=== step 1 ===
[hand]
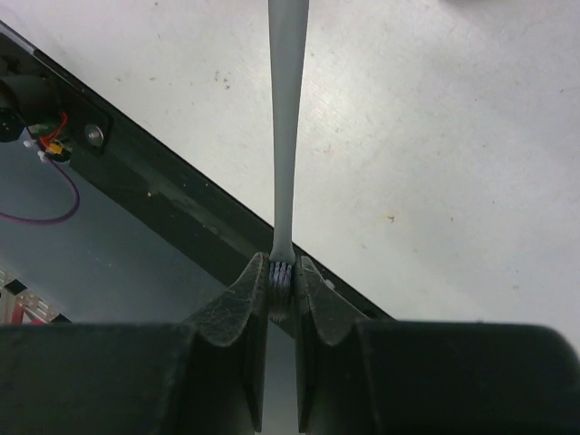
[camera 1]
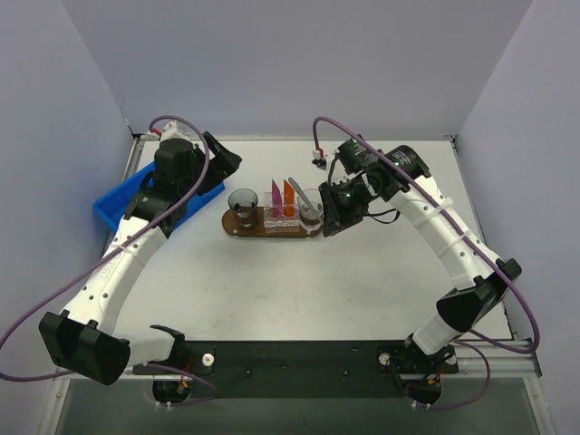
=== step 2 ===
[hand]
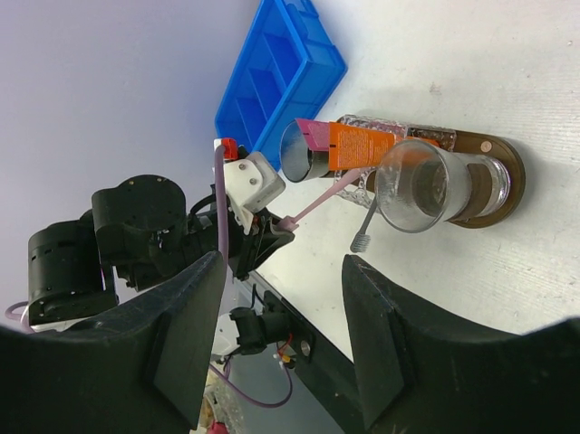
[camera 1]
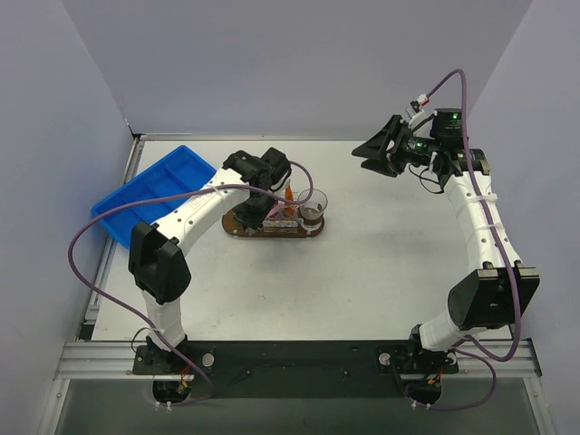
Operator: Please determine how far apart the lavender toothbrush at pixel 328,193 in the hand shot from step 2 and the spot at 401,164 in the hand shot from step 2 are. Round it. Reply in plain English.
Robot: They're about 0.10 m apart.
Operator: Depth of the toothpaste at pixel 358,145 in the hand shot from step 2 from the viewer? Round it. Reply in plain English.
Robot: Approximately 0.35 m.
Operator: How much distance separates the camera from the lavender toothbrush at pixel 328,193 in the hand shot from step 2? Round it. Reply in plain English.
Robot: The lavender toothbrush at pixel 328,193 in the hand shot from step 2 sits about 0.42 m away.
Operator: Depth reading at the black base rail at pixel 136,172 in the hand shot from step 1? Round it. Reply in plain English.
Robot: Somewhere near 0.49 m.
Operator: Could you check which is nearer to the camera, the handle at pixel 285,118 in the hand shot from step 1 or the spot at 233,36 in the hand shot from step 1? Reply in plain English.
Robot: The handle at pixel 285,118 in the hand shot from step 1 is the nearer one.
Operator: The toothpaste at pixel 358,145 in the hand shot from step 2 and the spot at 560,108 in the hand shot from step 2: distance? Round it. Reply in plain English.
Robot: approx 0.19 m
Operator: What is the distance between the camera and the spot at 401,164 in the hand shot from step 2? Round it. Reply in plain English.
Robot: Looks like 0.35 m.
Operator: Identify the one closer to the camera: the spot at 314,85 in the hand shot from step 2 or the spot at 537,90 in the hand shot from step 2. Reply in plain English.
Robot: Should be the spot at 537,90 in the hand shot from step 2.
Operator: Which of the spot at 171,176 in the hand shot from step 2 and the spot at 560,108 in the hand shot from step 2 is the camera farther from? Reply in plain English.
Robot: I think the spot at 171,176 in the hand shot from step 2.
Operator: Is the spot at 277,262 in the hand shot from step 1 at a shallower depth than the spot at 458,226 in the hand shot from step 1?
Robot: yes
